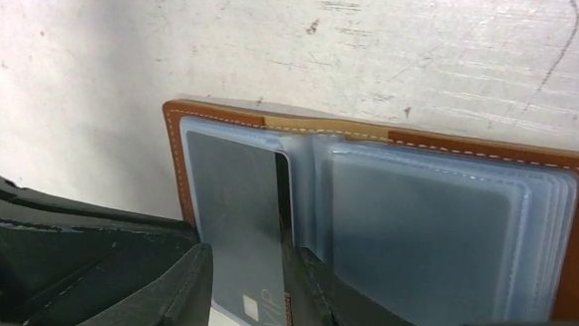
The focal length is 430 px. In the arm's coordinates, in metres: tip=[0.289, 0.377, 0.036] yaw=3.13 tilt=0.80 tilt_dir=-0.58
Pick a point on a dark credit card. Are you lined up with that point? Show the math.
Dark credit card: at (233, 201)
Where the gripper would land if it went straight down: (277, 236)
Gap right in the image ≈ -0.023 m
Gap up in the image ≈ 0.007 m
Image right, in the arm's axes = (cos(yaw), sin(yaw)) = (cos(3.13), sin(3.13)) = (-1.000, 0.012)
Image up, in the arm's axes = (-sin(yaw), cos(yaw)) = (-0.012, -1.000)
Move = gap right * image right + gap up * image up = -0.023 * (-1.000, 0.012) + 0.007 * (-0.012, -1.000) = (0.023, -0.007) m
Target = tip + move = (0.289, 0.377) + (0.023, -0.007) = (0.312, 0.370) m
Distance to move = sqrt(0.023^2 + (-0.007)^2) = 0.024 m
Lined up (within 0.02 m)? 0.024 >= 0.02, so no
